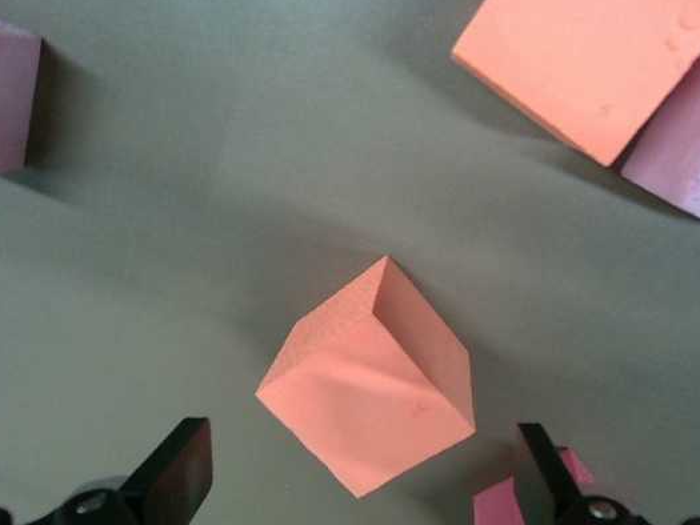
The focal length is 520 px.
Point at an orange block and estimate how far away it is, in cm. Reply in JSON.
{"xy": [366, 393], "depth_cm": 19.3}
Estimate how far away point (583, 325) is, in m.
0.238
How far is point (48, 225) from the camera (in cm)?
25.1
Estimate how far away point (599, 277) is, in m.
0.230
